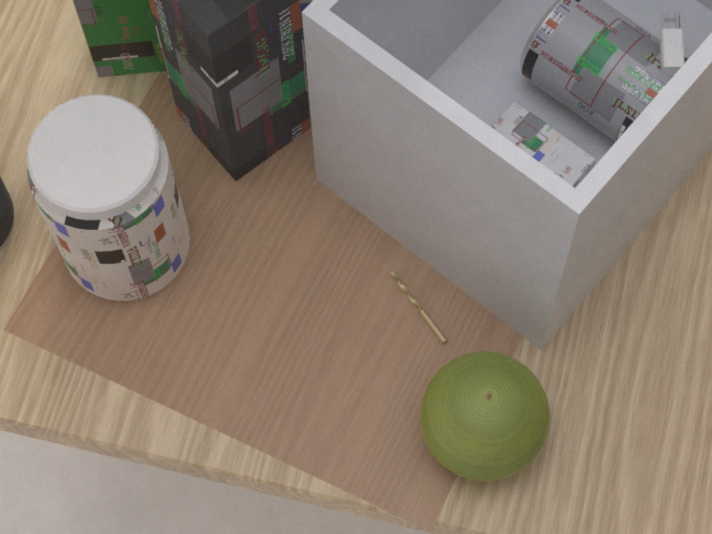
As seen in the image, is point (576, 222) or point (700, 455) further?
point (700, 455)

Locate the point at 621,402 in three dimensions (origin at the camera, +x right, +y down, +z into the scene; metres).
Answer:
(0.176, 0.090, 1.040)

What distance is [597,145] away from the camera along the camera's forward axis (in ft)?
3.643

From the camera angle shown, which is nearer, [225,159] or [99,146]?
[99,146]

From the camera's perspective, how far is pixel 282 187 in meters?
1.105

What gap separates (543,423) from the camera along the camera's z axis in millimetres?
977

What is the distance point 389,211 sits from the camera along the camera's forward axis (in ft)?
3.461

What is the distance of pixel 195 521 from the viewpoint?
166.0 cm

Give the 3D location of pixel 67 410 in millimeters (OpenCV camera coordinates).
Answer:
(-192, 96, 1044)

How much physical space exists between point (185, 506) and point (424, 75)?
2.332ft

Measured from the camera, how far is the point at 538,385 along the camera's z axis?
98.6 cm

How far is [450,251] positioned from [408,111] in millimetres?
152

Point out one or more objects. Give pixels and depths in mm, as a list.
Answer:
- can [595,63]: 1057 mm
- jar [109,196]: 944 mm

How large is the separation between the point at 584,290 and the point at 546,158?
0.324 ft

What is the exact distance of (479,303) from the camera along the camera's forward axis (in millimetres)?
1069

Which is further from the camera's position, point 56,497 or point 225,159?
point 56,497

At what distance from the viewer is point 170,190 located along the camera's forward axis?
98.8 centimetres

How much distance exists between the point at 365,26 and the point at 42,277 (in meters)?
0.294
